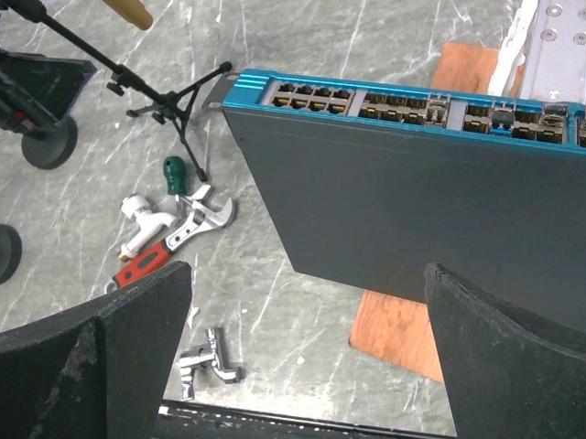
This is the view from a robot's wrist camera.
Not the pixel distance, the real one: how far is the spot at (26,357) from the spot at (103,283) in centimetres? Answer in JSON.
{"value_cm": 64.5}
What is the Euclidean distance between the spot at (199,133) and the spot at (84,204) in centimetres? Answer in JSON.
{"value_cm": 23.7}
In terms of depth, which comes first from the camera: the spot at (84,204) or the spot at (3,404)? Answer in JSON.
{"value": "spot at (3,404)"}
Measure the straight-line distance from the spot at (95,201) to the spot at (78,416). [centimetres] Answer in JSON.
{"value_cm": 67.4}
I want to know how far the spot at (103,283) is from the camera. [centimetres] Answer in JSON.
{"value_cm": 65.9}
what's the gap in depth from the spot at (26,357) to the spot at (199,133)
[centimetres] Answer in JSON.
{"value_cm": 57.9}
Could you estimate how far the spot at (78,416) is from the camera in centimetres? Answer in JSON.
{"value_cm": 8.6}
